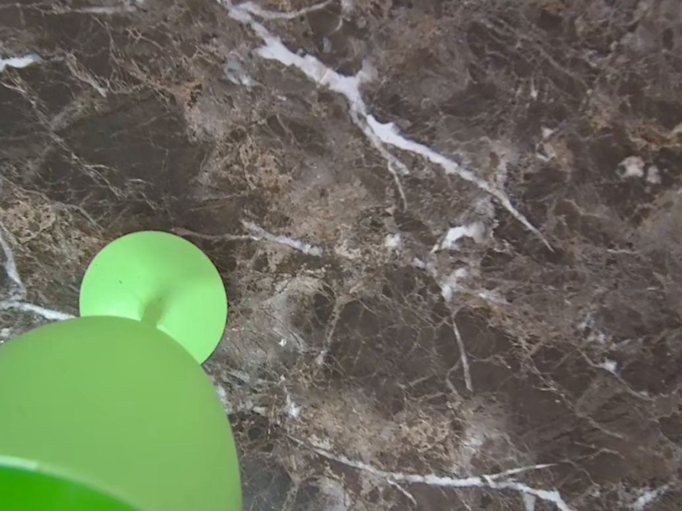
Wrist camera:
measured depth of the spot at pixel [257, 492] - 9.8 in
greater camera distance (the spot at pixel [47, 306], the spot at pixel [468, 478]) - the spot at pixel [468, 478]
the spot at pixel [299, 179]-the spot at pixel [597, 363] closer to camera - the spot at pixel [299, 179]
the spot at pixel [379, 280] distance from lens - 10.3 in
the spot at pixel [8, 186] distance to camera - 7.6 in
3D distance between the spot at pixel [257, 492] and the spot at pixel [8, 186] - 8.3 in
